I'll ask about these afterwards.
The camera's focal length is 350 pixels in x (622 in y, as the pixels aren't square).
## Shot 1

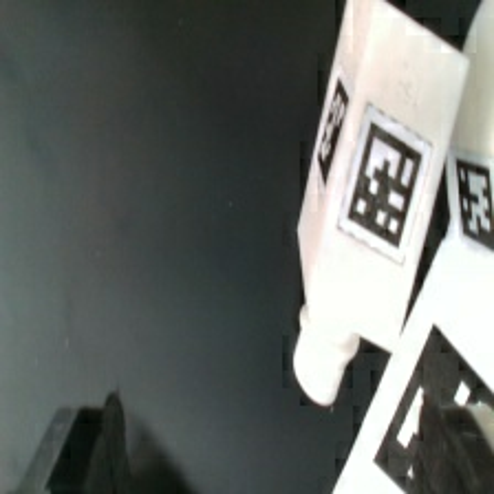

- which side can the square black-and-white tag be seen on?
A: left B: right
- B
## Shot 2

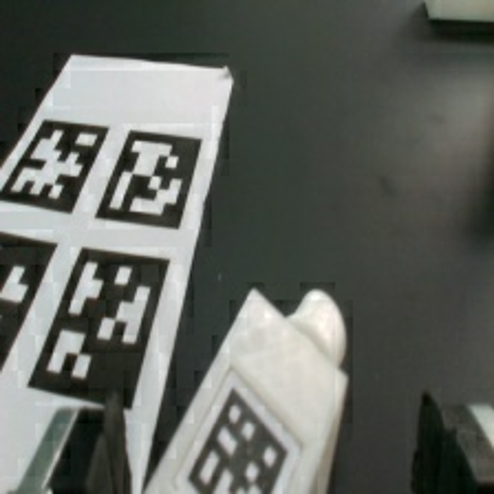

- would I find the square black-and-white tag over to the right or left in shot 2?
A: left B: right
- A
